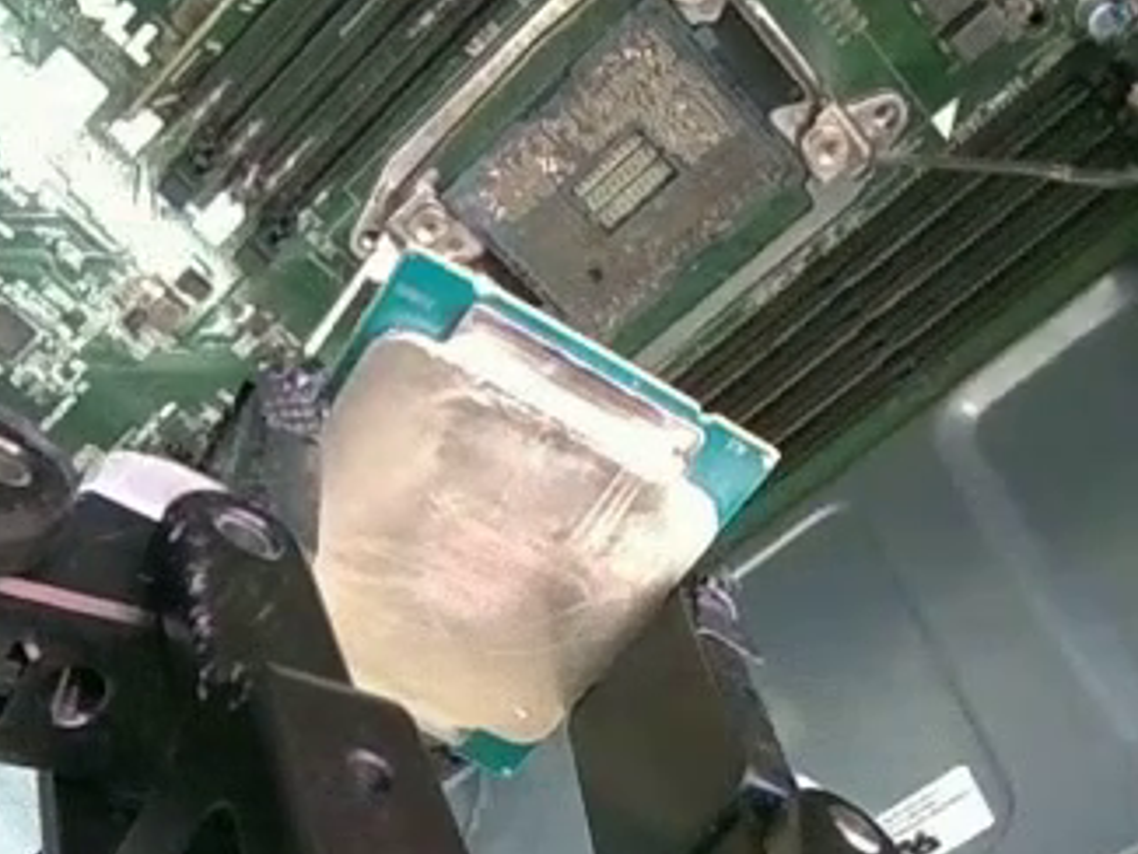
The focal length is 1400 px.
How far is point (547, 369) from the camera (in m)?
0.138
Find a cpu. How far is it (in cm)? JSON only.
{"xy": [495, 484], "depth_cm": 14.2}
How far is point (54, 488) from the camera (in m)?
0.106
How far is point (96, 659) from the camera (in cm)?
10.7
